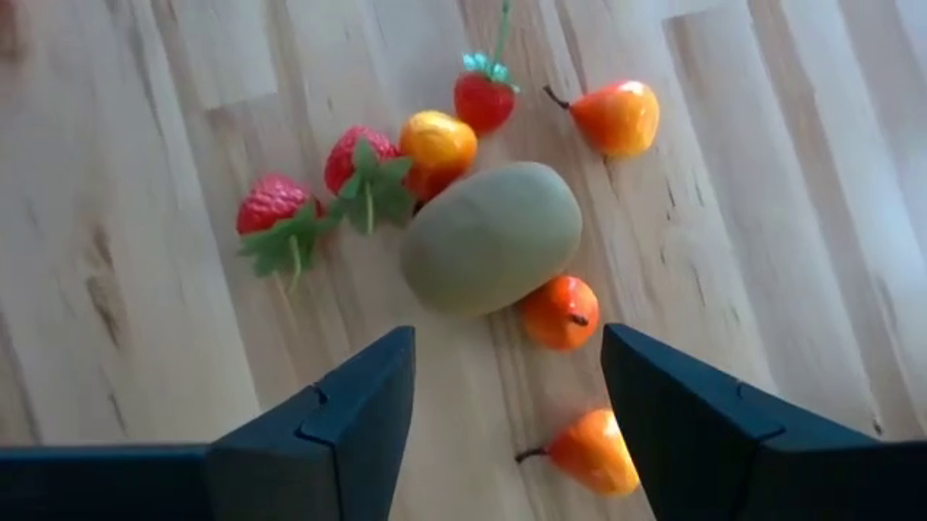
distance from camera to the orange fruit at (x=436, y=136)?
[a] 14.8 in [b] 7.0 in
b
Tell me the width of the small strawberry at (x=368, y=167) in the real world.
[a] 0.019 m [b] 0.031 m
b
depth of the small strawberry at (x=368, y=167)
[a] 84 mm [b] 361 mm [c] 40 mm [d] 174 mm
d
